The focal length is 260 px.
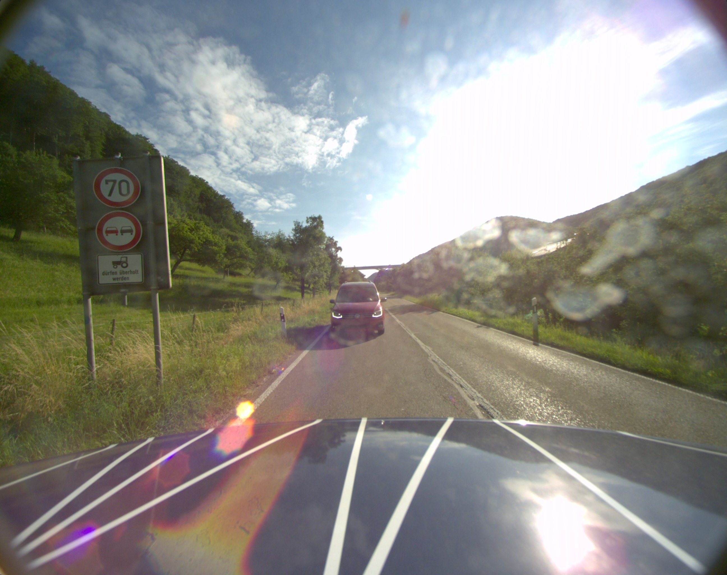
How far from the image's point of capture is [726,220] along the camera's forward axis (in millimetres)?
6493

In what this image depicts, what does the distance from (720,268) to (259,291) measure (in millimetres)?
28715

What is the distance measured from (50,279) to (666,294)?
26220mm

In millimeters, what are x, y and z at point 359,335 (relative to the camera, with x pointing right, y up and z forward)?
(-171, -1586, 9022)

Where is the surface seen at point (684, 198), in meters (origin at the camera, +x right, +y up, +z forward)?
(9.03, 2.59, 7.21)

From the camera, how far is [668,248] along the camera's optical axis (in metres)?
7.43

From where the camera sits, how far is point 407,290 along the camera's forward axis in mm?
52319

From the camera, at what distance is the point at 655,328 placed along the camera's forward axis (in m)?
6.23

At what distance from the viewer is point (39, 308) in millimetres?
10958

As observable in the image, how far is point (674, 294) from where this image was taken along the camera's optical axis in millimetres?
6944

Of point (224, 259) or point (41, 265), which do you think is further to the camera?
point (224, 259)

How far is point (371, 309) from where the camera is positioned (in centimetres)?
832

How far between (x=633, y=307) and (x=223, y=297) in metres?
23.7

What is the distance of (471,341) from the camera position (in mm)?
7473

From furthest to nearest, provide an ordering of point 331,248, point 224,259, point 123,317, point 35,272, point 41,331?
point 331,248 → point 224,259 → point 35,272 → point 123,317 → point 41,331

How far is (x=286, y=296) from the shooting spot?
95.5ft

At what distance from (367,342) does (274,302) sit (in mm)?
17873

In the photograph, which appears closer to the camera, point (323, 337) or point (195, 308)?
point (323, 337)

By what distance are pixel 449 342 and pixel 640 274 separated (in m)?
6.11

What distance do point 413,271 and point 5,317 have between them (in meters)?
40.5

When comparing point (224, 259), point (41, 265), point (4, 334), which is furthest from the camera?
point (224, 259)

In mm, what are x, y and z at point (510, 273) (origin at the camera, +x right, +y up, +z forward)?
(7672, 918, 13491)

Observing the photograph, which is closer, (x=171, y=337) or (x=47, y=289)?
(x=171, y=337)
